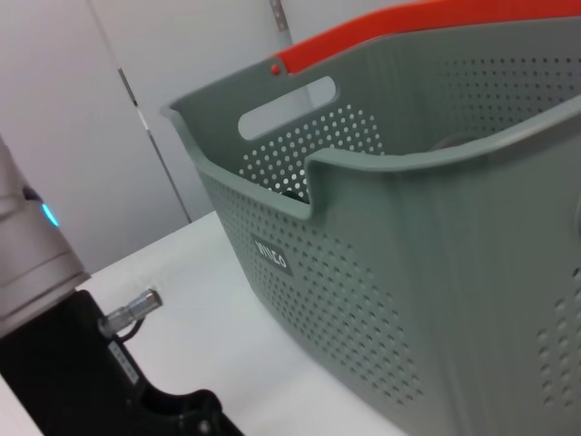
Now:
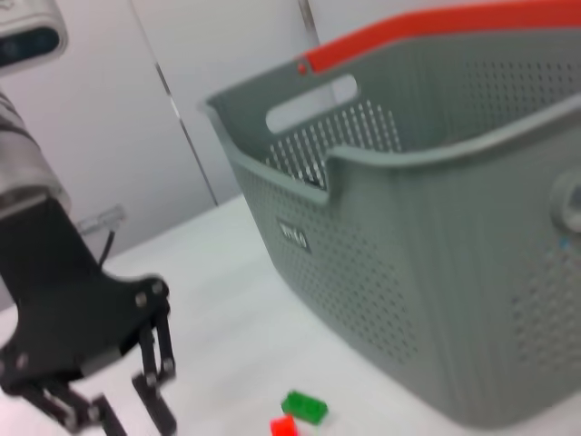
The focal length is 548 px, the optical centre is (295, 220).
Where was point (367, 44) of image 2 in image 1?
[345, 43]
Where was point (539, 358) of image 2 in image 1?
[565, 395]
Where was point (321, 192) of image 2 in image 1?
[302, 204]
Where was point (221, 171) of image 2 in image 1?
[192, 184]
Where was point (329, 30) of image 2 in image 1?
[304, 32]
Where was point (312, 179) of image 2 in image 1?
[291, 191]
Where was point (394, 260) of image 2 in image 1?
[392, 285]
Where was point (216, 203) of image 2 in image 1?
[189, 220]
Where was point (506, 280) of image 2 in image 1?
[529, 306]
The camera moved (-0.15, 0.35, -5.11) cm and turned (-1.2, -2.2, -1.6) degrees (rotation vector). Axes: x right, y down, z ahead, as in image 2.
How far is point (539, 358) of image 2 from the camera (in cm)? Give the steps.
In image 1: (565, 395)
Lens distortion: small
Without the rotation = (565, 395) rotated by (1.2, 2.2, 1.6) degrees = (585, 394)
Disparity in x = 585 − 539 = 46 px
Pixels from centre = 585 − 295 = 290 px
Depth = (focal length × move right − pixels from centre × move ahead) / disparity = (548 × (-0.15) − 290 × (-5.11)) / 46 = (-82.2 − (-1481.9)) / 46 = 1399.7 / 46 = 30.4 cm
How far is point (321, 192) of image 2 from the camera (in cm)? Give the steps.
In image 1: (302, 204)
Lens distortion: small
Without the rotation = (302, 204) rotated by (1.2, 2.2, 1.6) degrees = (324, 193)
Disparity in x = 324 − 321 = 3 px, too small to triangulate
Depth by eye ≈ 32.6 cm
